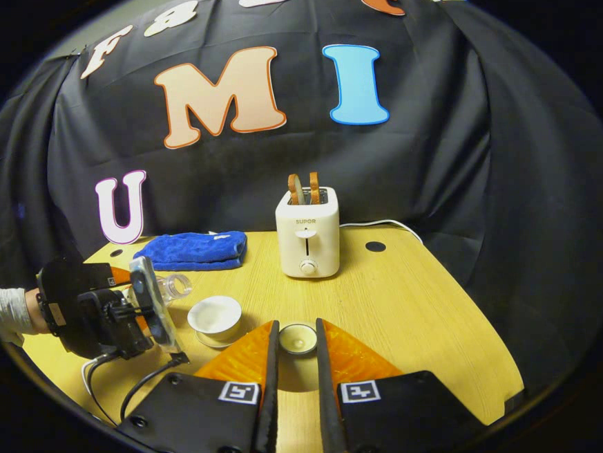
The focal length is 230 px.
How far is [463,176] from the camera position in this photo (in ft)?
1.771

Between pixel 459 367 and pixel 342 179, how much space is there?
0.584 meters

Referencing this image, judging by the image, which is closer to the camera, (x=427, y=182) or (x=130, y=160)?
(x=427, y=182)

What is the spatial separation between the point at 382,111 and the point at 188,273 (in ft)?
2.357

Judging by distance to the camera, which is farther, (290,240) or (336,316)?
(290,240)

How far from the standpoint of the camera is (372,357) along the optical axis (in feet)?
0.302

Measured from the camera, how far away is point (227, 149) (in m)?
0.624

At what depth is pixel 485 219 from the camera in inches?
22.30

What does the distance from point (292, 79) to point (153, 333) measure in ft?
2.304

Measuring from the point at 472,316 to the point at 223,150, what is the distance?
78.7cm

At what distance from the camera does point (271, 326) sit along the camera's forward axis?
133 mm

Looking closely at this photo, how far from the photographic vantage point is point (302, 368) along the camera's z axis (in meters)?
0.107

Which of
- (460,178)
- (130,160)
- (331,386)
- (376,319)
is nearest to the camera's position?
(331,386)

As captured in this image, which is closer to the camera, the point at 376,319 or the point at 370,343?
the point at 370,343

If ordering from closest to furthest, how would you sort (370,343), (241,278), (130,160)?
(370,343), (241,278), (130,160)

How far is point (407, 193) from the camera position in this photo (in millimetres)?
597

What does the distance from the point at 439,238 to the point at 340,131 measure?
1.648 feet

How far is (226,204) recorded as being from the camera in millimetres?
715

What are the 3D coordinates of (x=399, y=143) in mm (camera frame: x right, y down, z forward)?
(273, -263, 539)

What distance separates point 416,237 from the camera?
0.597 meters

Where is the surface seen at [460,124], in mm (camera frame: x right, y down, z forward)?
(474, -349, 469)

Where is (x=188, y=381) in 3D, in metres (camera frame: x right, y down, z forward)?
(-0.047, 0.072, 0.061)

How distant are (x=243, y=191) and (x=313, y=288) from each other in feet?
1.403
